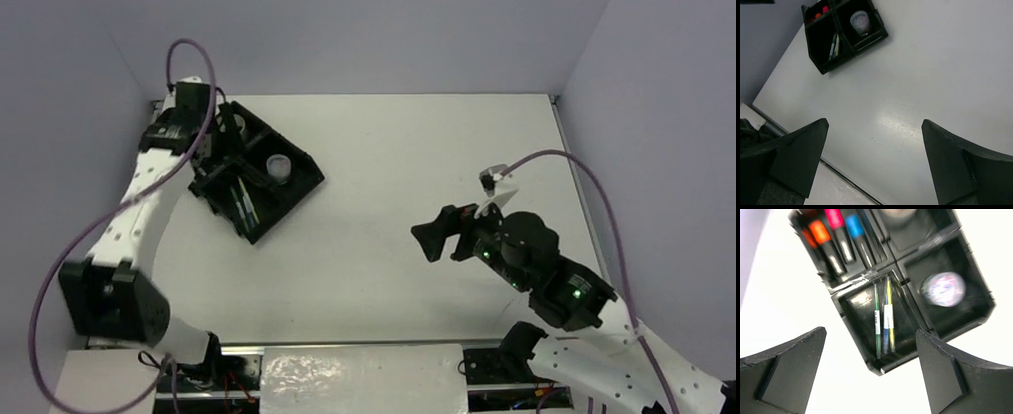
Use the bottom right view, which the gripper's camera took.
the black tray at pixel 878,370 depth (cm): 30.9
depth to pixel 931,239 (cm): 26.8
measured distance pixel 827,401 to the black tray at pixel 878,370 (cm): 15.9
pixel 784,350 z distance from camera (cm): 9.1
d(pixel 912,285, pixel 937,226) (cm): 13.9
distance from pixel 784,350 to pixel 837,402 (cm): 33.5
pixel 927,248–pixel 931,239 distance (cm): 1.6
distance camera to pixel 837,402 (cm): 37.2
